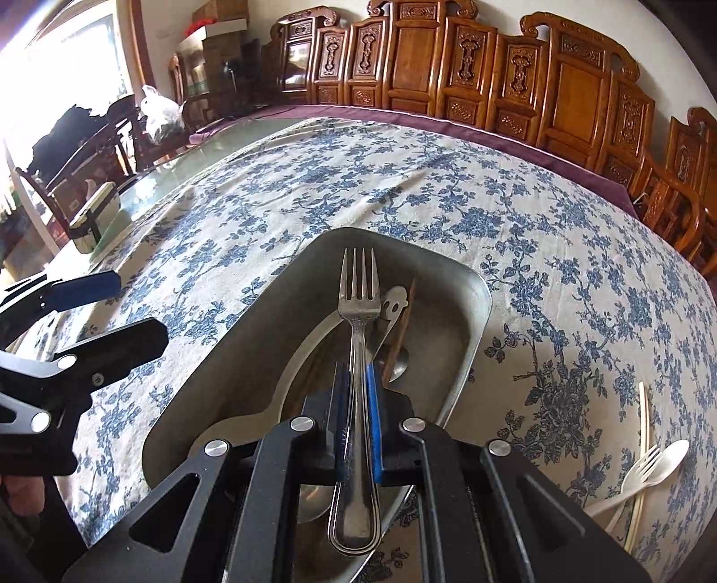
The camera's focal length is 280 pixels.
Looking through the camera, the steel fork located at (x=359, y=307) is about 14.9 cm away.
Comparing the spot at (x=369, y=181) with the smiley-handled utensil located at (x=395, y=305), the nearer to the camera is the smiley-handled utensil located at (x=395, y=305).
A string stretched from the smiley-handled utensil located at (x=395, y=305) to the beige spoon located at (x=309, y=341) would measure 6.0 cm.
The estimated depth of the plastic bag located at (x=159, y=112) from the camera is 106.5 cm.
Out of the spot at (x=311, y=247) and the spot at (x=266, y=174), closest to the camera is the spot at (x=311, y=247).
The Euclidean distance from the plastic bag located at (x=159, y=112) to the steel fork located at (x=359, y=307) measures 192.9 cm.
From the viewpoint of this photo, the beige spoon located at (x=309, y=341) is 16.9 cm away.
